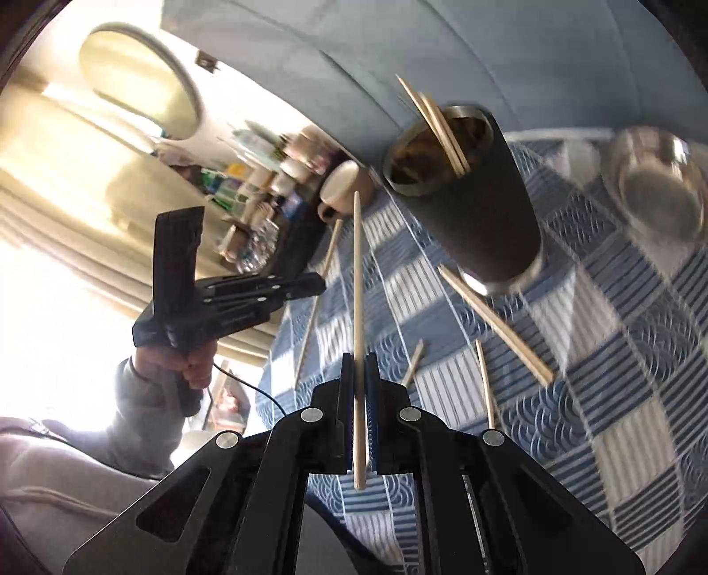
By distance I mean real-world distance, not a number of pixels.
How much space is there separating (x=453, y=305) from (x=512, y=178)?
0.554 feet

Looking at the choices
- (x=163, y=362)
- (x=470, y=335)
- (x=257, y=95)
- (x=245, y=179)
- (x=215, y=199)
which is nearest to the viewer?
(x=163, y=362)

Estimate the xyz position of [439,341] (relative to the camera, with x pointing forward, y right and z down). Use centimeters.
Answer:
(29.5, 9.8, 5.4)

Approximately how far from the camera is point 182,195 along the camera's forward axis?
2.937 ft

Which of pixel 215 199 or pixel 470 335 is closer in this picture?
pixel 470 335

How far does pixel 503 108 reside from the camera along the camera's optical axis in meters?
0.271

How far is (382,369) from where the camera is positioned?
1.106 feet

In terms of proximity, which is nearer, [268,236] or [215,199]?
[268,236]

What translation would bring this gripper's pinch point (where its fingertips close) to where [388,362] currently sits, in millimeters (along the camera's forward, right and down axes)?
(206, 43, 49)

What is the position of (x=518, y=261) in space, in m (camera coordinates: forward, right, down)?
(0.222, 0.156, -0.031)

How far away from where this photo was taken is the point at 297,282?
252mm

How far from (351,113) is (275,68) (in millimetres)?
174

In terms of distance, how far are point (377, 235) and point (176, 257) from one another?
0.336 metres

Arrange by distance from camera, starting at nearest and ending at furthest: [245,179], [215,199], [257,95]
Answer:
[257,95] < [245,179] < [215,199]

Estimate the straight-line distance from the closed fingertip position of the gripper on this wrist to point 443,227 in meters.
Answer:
0.133

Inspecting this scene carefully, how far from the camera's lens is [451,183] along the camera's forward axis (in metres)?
0.158

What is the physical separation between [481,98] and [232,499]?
448mm

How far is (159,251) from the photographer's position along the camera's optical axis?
164mm

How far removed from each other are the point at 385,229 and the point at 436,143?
227mm

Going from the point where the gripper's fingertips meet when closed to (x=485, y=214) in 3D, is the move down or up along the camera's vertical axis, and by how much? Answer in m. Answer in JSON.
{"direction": "up", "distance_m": 0.095}

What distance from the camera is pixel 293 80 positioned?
37.8cm

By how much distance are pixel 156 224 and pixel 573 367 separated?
0.360 meters

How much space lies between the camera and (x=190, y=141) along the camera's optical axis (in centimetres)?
76.9

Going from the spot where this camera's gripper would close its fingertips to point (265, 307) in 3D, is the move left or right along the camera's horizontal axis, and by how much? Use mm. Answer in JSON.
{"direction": "left", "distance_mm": 71}

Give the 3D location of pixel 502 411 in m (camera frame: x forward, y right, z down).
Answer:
(0.212, 0.141, 0.110)

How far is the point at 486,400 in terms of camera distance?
9.02 inches

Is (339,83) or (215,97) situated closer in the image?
(339,83)
